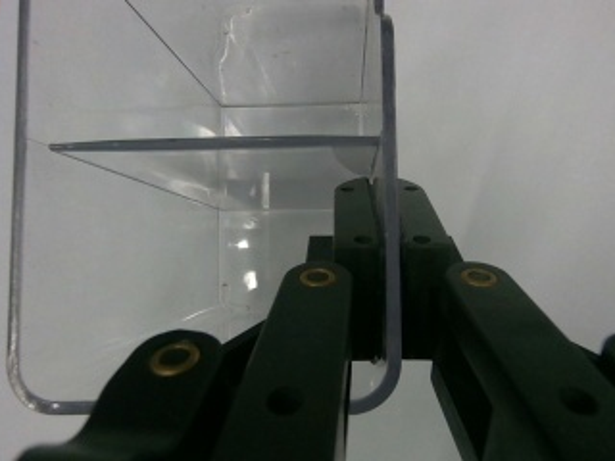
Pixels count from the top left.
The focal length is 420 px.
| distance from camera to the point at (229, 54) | 19.4 centimeters. |
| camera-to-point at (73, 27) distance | 11.5 centimeters. |
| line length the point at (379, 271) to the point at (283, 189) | 10.4 centimeters. |
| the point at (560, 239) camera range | 15.6 centimeters. |
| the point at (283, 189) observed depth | 18.0 centimeters. |
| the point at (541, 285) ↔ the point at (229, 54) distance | 16.8 centimeters. |
